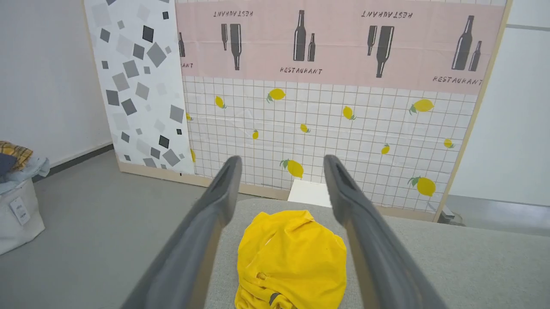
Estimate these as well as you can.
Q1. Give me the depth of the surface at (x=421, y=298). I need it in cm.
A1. 4.7 cm

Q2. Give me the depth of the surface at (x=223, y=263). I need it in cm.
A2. 36.9 cm

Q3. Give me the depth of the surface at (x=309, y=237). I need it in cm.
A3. 31.2 cm

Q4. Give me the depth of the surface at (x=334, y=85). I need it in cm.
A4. 83.8 cm

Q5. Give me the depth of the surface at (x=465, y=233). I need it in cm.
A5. 43.5 cm

